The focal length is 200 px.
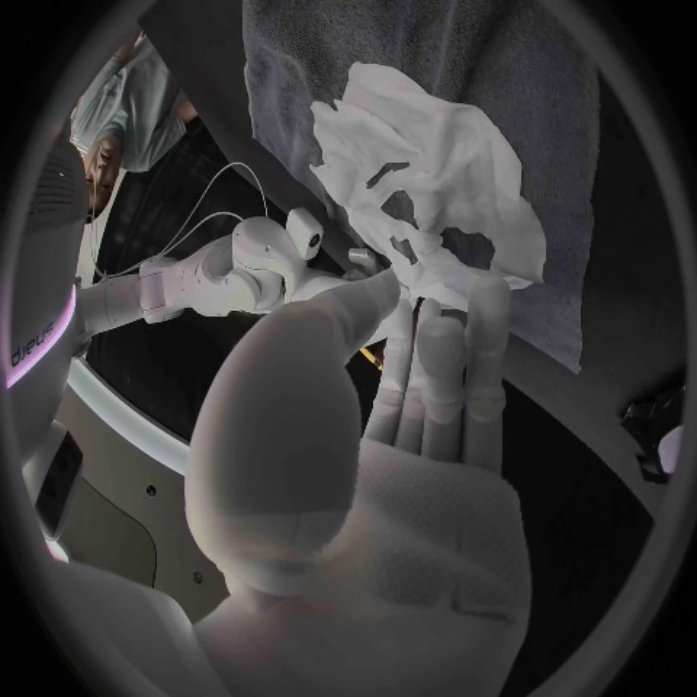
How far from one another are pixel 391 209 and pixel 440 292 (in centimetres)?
8.9

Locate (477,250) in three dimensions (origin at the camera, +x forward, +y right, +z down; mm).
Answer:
(114, 88, -56)

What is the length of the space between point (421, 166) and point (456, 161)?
0.02m

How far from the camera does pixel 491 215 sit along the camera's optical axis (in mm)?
82

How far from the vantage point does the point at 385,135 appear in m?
0.09

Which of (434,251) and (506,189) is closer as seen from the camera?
(506,189)

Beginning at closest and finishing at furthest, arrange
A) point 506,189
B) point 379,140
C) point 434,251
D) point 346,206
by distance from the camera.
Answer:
1. point 506,189
2. point 379,140
3. point 434,251
4. point 346,206

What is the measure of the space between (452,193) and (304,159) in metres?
0.17

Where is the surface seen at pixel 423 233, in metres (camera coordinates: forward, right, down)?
(0.137, 0.056, -0.073)

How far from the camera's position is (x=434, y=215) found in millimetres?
111

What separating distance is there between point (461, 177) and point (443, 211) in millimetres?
30

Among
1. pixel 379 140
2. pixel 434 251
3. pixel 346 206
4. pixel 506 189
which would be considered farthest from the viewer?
pixel 346 206

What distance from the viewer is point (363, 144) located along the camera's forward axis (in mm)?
102

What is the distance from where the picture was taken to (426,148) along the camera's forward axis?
7.3 centimetres

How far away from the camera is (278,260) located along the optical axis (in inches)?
8.44

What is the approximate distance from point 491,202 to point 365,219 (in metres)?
0.15

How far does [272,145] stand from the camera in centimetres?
18.2

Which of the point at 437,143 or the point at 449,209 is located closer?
the point at 437,143

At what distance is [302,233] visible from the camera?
0.704 ft

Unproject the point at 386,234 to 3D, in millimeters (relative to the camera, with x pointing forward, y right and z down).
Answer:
(193, 38, -99)

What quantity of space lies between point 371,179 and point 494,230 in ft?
0.31

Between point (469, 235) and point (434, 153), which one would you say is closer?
point (434, 153)

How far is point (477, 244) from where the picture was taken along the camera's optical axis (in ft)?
0.36
